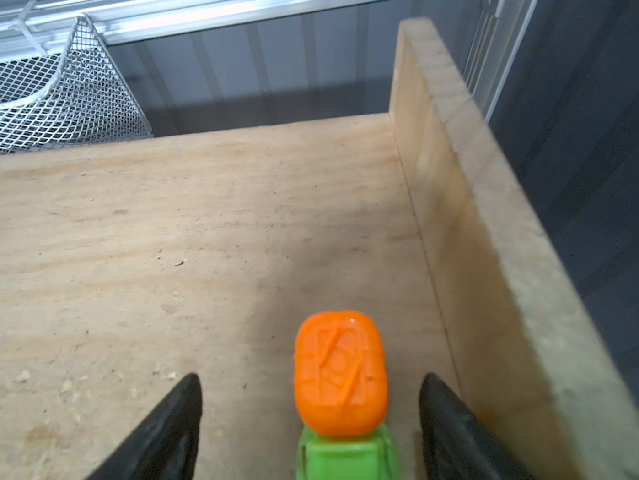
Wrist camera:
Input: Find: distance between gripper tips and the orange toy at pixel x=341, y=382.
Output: 2 centimeters
